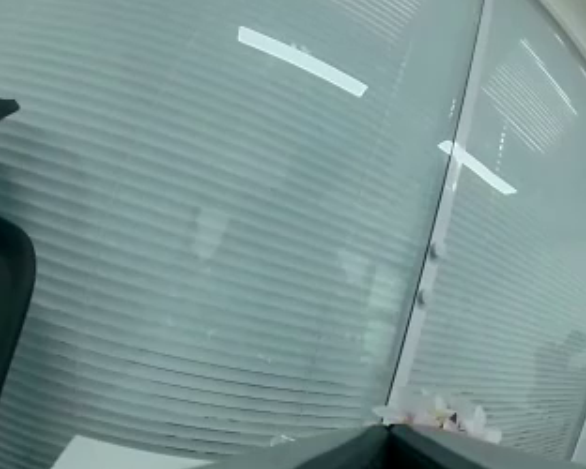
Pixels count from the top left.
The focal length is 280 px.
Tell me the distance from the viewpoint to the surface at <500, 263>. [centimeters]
About 54.9 cm.
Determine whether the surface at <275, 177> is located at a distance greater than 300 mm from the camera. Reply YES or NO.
YES.
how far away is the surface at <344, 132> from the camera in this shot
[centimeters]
About 50.7 cm.
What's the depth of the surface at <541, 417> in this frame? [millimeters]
About 548 mm.
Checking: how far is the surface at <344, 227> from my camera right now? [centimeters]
About 48.9 cm.
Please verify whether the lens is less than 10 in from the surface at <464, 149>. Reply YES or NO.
NO.
